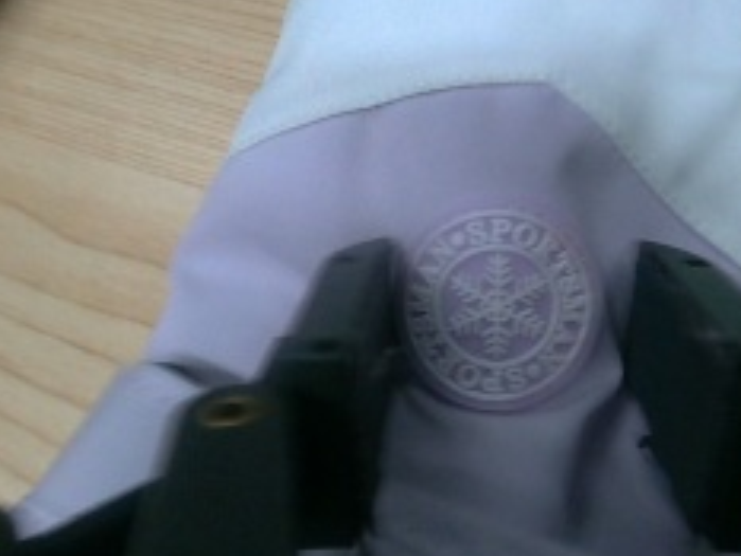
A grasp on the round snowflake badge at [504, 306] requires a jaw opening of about 0.027 m.
